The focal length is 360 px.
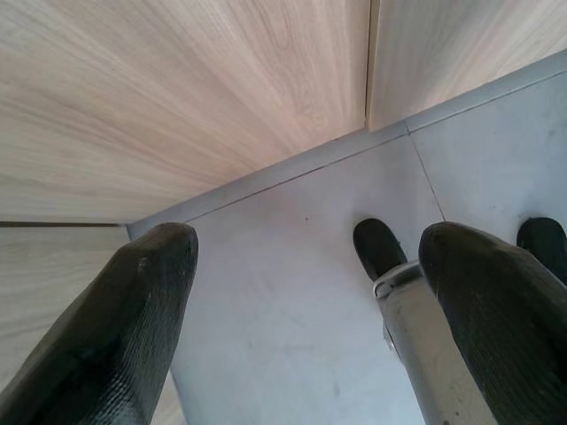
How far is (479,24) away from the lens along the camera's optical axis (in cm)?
35.1

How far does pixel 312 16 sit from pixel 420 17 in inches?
3.95

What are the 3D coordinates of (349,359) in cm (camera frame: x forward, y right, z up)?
(64.6, 12.1, -27.0)

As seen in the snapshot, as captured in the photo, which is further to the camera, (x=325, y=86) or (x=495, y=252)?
(x=325, y=86)

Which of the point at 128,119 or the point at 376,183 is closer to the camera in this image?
the point at 128,119

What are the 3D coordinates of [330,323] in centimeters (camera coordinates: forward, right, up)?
(65.3, 8.6, -20.6)

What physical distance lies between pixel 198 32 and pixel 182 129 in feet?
0.483

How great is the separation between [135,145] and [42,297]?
0.275 m

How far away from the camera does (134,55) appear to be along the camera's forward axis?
23.9 cm

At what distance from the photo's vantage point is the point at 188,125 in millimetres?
366

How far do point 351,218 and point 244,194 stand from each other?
0.667 ft

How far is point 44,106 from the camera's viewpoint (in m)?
0.260

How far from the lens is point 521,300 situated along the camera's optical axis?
0.207 feet

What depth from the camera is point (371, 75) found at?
0.383 metres

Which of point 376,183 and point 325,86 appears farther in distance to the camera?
point 376,183

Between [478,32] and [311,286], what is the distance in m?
0.462

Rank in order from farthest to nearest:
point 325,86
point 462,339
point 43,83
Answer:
1. point 325,86
2. point 43,83
3. point 462,339

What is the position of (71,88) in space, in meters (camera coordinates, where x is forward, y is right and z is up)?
(0.250, -0.148, 0.086)

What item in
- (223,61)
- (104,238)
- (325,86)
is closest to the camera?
(223,61)

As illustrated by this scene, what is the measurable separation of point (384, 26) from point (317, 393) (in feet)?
2.002

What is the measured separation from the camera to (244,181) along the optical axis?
2.232ft

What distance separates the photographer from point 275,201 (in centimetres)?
67.1

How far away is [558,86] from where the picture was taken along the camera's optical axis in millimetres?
589
